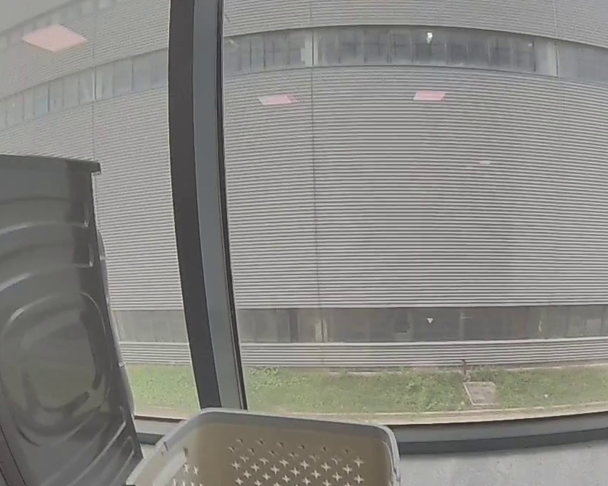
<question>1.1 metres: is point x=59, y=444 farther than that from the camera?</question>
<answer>No.</answer>
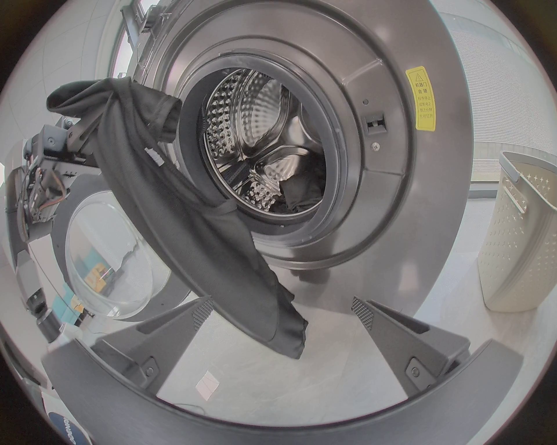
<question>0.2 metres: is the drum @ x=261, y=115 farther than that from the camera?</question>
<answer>Yes.</answer>
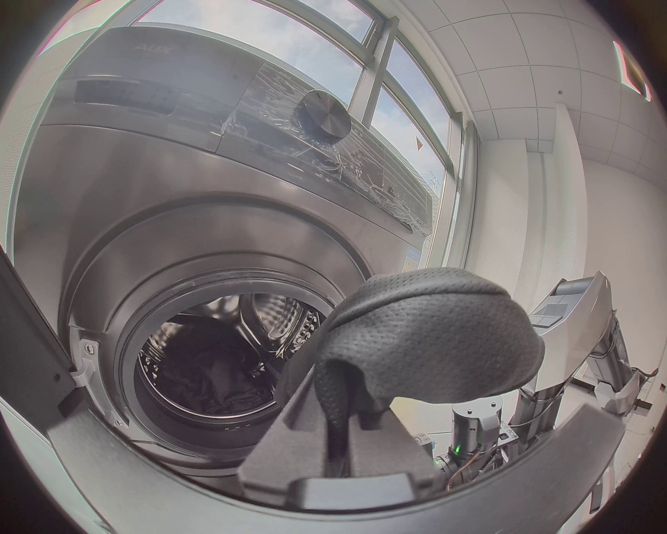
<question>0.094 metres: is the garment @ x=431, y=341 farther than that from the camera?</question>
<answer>No.</answer>
